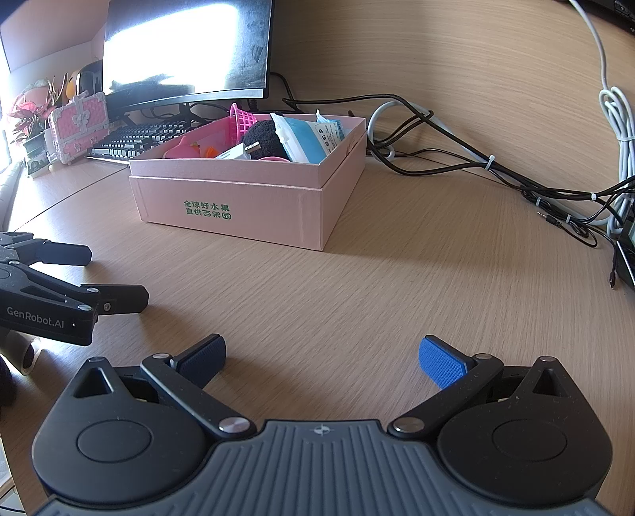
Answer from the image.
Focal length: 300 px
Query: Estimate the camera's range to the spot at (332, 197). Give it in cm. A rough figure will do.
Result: 23 cm.
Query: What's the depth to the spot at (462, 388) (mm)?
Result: 68 mm.
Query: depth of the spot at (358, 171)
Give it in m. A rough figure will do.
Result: 0.33 m.
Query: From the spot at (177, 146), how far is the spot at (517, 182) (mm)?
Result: 419 mm.
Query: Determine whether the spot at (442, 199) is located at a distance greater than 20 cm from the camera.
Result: Yes.
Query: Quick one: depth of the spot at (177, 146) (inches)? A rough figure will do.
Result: 11 in.
